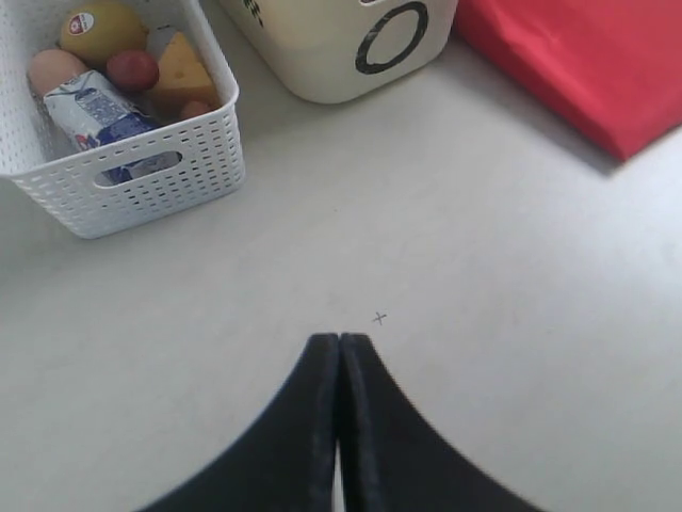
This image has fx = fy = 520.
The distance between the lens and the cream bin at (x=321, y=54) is 37.7 cm.
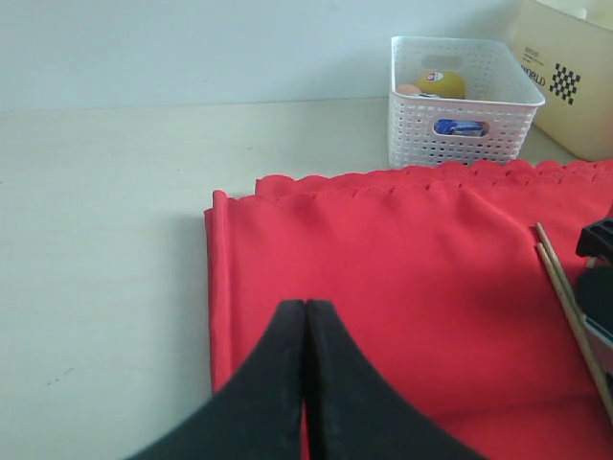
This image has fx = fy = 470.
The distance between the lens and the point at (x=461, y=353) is 32.1 cm.
